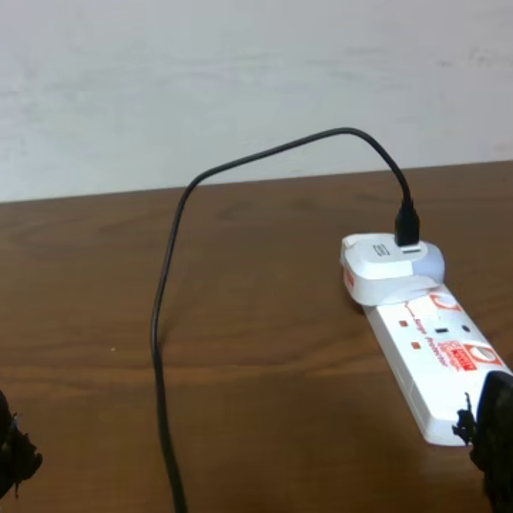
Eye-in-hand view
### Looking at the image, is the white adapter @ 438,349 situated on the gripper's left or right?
Right

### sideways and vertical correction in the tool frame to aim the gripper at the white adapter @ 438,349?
13.2 centimeters to the right and 10.8 centimeters down

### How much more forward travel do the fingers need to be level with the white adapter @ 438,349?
17.3 centimeters

